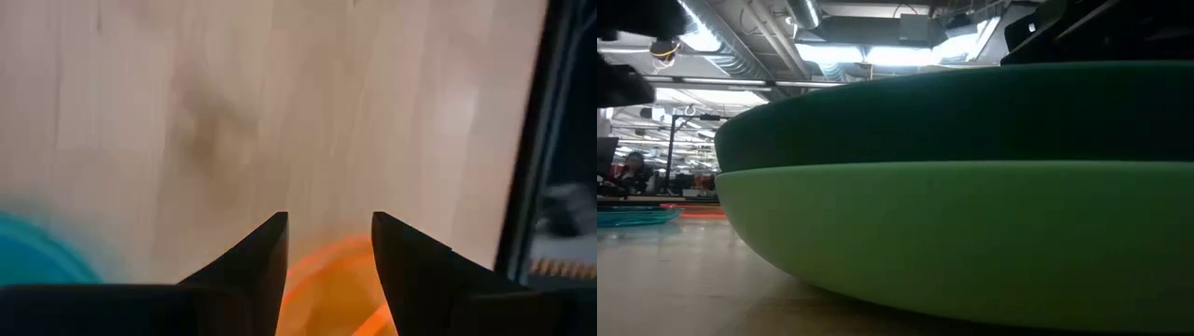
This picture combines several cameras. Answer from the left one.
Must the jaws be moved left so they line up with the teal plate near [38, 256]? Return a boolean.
True
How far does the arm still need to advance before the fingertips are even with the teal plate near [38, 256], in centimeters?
Approximately 2.3 cm
